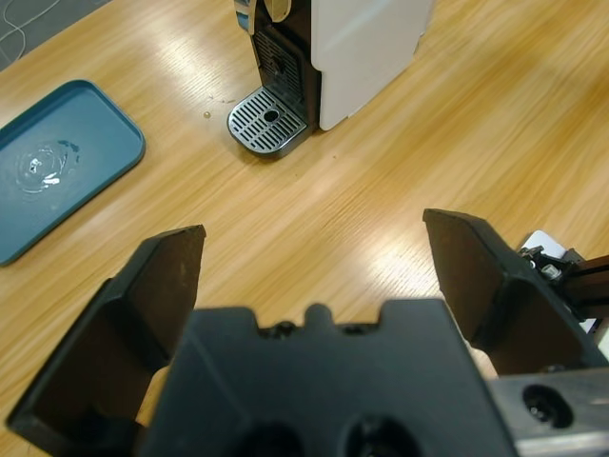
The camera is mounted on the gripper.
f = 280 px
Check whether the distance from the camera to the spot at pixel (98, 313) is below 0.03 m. No
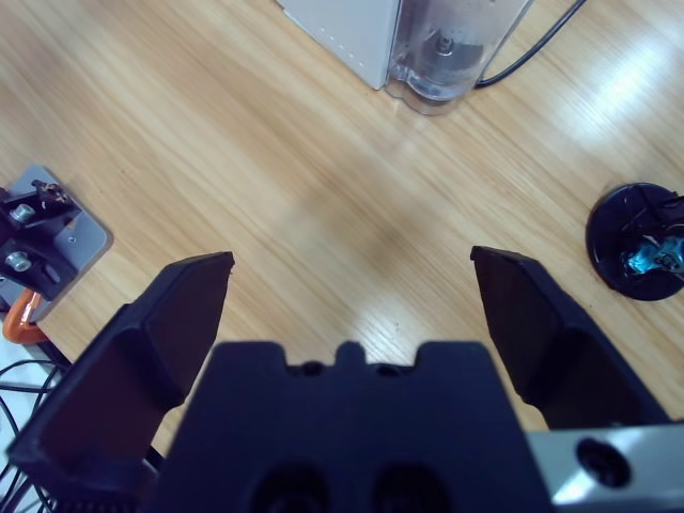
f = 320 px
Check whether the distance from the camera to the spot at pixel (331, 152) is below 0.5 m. Yes
